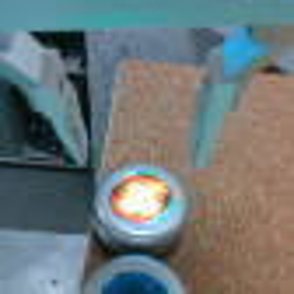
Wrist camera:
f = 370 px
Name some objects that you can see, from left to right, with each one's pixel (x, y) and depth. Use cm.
round container with blue contents: [127, 274], 22.0 cm
round silver tin: [159, 236], 24.5 cm

